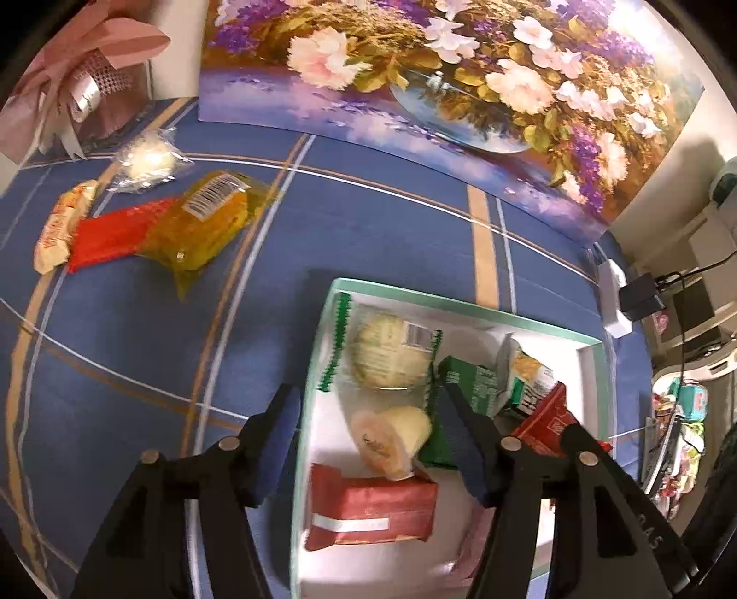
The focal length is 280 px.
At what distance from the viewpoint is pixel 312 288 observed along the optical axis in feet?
0.68

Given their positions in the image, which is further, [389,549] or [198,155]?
[198,155]

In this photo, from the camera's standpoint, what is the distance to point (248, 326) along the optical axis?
7.24 inches

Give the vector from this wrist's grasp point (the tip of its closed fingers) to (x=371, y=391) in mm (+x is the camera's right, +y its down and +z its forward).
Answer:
(3, 16, 56)

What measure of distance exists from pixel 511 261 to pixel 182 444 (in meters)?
0.34

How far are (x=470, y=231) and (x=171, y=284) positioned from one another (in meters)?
0.28

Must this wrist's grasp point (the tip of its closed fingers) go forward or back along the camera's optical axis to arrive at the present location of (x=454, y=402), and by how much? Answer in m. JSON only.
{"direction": "back", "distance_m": 0.033}

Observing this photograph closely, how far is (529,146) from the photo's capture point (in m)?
0.24

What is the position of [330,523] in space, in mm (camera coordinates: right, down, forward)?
(-21, 118, 129)

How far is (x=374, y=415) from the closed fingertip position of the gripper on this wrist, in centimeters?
4.0

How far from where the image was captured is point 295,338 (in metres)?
0.19

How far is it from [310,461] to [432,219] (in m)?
0.24

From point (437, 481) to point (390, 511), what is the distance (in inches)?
2.06

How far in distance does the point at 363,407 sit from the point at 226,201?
0.17 m

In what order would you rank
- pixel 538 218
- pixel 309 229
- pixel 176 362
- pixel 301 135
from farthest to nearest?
pixel 538 218, pixel 301 135, pixel 309 229, pixel 176 362

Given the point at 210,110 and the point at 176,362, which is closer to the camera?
the point at 176,362

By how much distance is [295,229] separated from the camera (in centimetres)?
22.1

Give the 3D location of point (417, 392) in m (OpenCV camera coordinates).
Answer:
(0.034, 0.052, 0.188)

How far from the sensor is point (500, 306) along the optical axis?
0.25 metres

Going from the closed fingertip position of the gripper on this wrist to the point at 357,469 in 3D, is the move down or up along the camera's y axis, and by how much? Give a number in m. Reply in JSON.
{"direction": "down", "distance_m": 0.064}

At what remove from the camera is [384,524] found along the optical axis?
0.13 metres

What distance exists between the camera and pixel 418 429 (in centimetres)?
15.6

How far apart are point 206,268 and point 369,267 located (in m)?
0.13

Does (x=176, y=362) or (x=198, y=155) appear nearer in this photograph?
(x=176, y=362)

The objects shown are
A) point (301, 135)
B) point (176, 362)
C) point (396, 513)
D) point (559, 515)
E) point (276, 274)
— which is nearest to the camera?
point (559, 515)

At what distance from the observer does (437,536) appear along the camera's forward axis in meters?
0.16

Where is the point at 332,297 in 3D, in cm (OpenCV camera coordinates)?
(-2.2, -1.1, 17.5)
